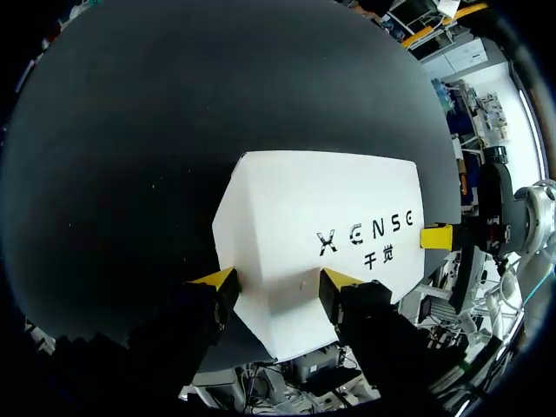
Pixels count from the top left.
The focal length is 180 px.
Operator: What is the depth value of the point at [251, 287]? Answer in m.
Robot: I'd estimate 0.103 metres.
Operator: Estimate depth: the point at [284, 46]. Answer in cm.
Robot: It's 15.9 centimetres away.
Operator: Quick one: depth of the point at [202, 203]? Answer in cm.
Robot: Roughly 12.6 centimetres.
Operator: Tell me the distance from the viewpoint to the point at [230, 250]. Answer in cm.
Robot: Approximately 11.3 centimetres.
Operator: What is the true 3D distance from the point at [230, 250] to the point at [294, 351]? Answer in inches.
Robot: Approximately 3.4 inches.
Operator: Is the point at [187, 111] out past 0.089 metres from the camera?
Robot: yes
